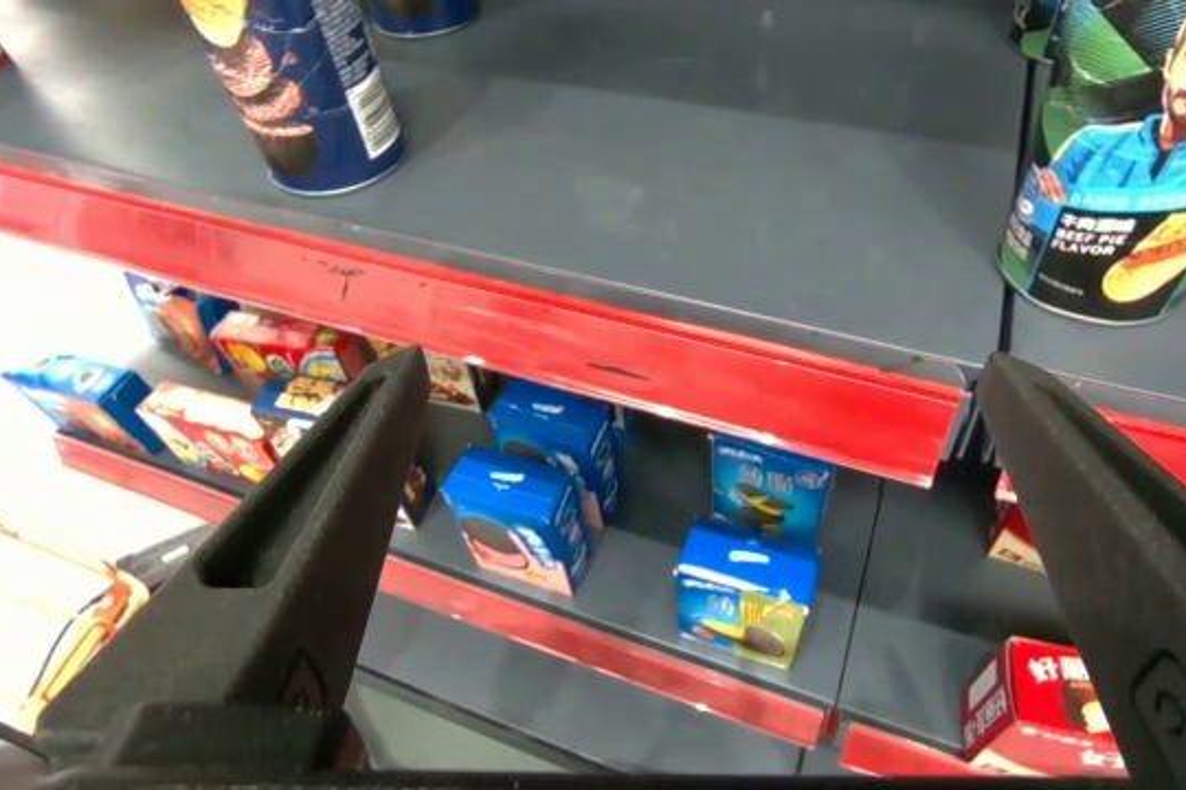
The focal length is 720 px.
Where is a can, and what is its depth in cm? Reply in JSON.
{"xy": [297, 66], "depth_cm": 28.6}
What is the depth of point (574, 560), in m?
0.580
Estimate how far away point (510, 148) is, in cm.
35.1
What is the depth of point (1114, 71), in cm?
20.0
